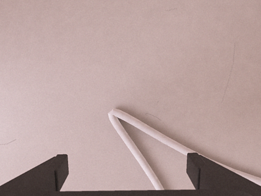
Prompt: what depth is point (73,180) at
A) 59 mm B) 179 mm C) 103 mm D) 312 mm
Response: B)

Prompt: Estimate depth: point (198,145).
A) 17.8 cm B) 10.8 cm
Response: A)

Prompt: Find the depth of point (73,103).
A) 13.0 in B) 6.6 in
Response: B)

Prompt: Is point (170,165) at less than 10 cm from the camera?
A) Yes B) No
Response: B)

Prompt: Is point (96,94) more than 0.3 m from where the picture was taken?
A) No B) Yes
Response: A)

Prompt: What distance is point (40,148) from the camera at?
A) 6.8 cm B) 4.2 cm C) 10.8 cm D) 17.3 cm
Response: D)

